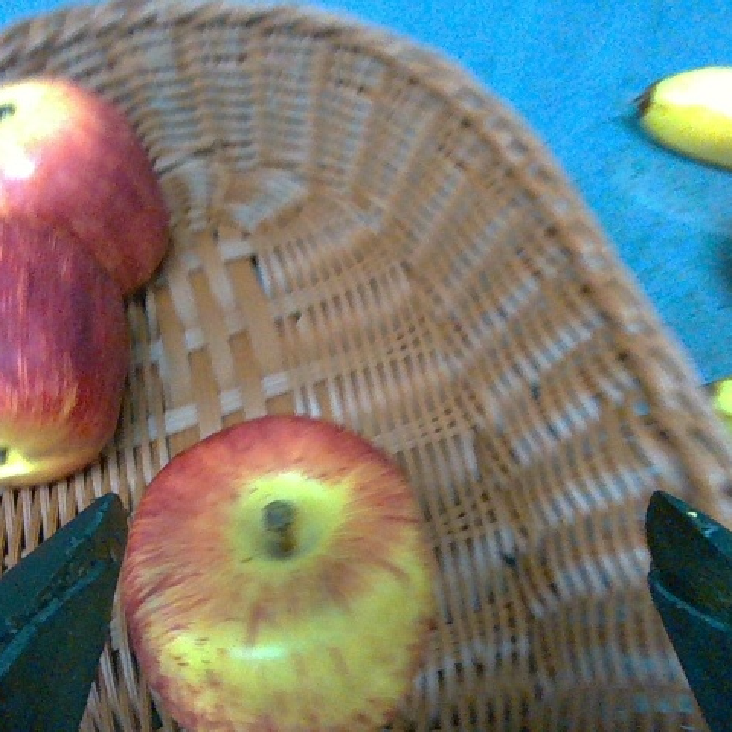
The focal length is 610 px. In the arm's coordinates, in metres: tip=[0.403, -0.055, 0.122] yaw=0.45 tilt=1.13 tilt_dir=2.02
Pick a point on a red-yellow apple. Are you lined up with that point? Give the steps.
Red-yellow apple: pixel (278, 580)
Going straight down, the gripper lands at: (359, 554)
Error right in the image ≈ -0.016 m
Error up in the image ≈ -0.006 m
Image right, in the arm's axes = (cos(yaw), sin(yaw)) = (cos(0.45), sin(0.45)) = (0.900, 0.435)
Image up, in the arm's axes = (-sin(yaw), cos(yaw)) = (-0.435, 0.900)
Move = error right · image right + error up · image up = -0.016 · (0.900, 0.435) + (-0.006) · (-0.435, 0.900) = (-0.012, -0.012) m
New position = tip + move = (0.403, -0.055) + (-0.012, -0.012) = (0.391, -0.067) m
Distance to move = √((-0.012)² + (-0.012)²) = 0.017 m
Lined up (within 0.02 m)? 0.017 < 0.02, so yes
